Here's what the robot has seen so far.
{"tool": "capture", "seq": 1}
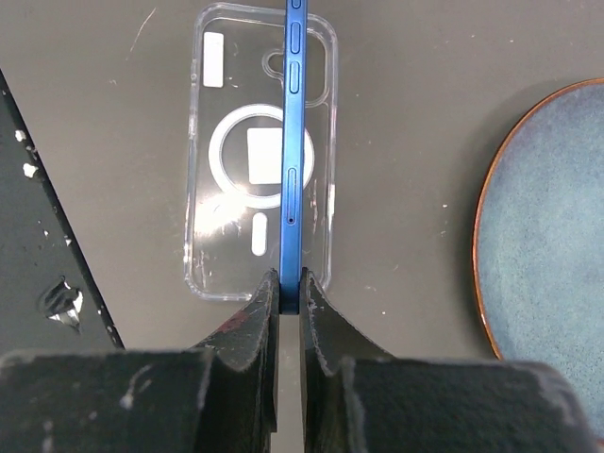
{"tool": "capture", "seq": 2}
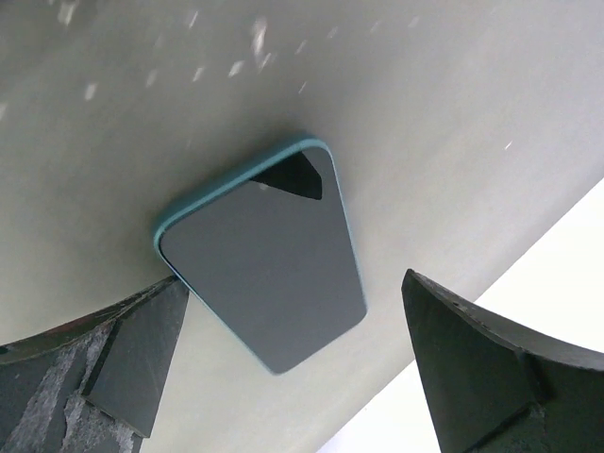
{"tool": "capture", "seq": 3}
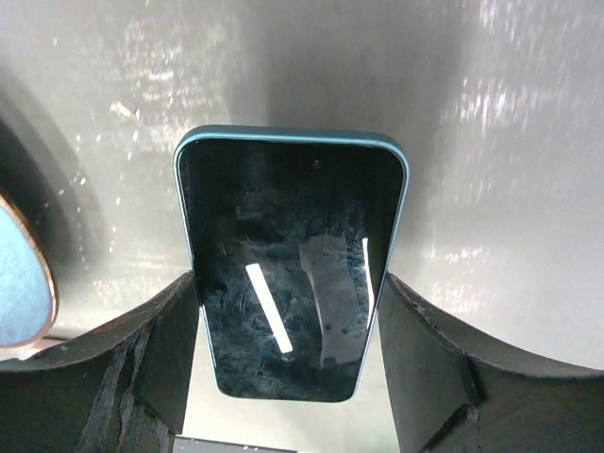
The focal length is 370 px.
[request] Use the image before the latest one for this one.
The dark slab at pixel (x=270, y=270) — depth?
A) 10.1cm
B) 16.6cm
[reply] B)
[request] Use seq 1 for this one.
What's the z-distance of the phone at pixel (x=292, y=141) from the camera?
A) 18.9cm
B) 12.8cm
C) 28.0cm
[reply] B)
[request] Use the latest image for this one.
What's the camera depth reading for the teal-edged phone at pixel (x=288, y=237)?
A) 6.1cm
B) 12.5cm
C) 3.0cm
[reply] B)
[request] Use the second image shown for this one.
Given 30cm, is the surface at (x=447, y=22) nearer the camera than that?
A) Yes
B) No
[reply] A)
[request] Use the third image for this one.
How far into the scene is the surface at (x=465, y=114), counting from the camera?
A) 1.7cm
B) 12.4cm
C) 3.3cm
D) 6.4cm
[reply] B)
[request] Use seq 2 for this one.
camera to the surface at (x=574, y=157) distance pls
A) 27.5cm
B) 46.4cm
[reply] A)
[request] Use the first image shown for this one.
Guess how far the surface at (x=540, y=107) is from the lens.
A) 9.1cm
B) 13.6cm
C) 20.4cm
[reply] C)
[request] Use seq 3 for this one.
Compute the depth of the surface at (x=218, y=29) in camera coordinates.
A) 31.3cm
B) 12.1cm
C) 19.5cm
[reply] B)
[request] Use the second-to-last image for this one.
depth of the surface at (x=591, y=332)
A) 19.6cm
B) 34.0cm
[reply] B)
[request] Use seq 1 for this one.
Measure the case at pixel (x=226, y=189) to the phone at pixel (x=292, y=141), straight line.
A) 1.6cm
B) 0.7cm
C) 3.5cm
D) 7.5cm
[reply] D)
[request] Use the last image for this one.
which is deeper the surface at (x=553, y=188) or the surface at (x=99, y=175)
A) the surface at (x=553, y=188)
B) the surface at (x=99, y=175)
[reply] B)
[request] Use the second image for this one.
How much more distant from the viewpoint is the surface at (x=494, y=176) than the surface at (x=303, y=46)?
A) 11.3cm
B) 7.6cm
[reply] A)
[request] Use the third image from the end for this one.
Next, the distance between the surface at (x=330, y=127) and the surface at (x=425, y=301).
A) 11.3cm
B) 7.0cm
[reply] A)
